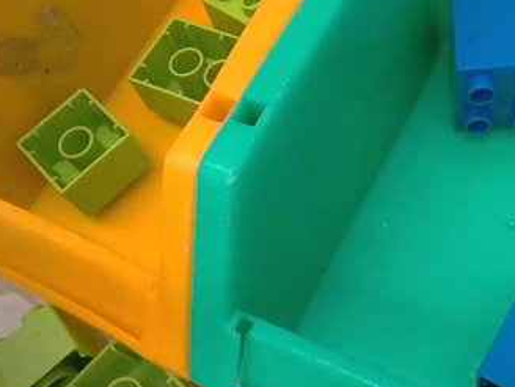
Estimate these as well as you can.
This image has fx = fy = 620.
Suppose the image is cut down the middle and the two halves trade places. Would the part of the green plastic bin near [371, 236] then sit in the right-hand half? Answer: No
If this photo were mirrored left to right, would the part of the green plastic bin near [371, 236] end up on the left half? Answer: Yes
